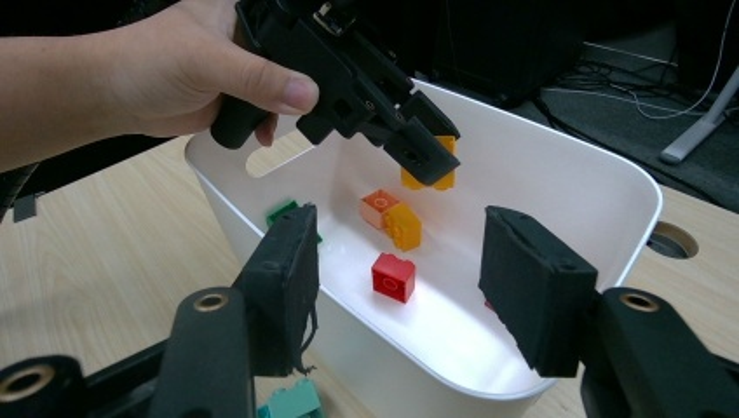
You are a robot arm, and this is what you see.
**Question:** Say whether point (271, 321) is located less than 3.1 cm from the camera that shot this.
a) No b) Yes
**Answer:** a

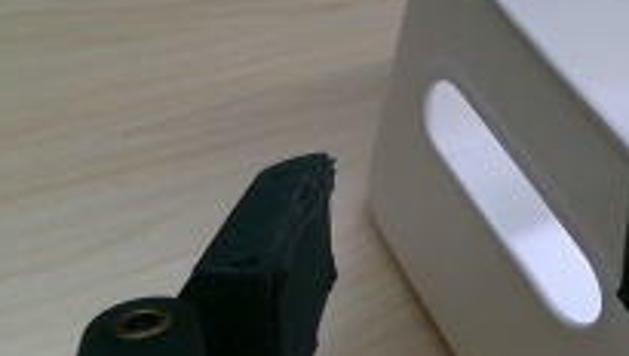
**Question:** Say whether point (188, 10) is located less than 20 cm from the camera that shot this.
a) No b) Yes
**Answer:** a

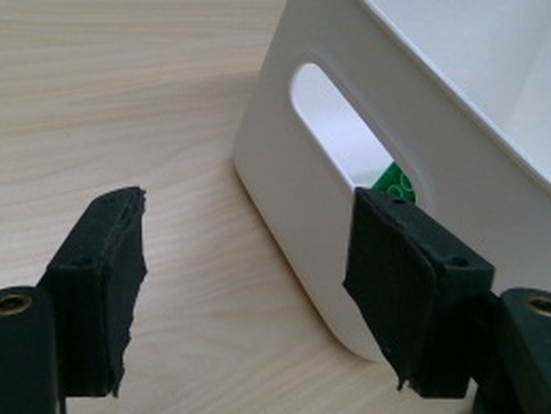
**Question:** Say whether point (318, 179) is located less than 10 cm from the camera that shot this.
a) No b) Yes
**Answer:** a

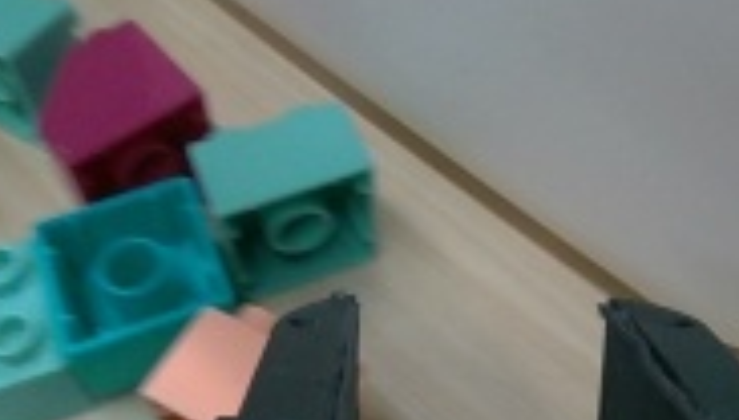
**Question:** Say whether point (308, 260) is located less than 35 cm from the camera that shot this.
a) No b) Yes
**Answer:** b

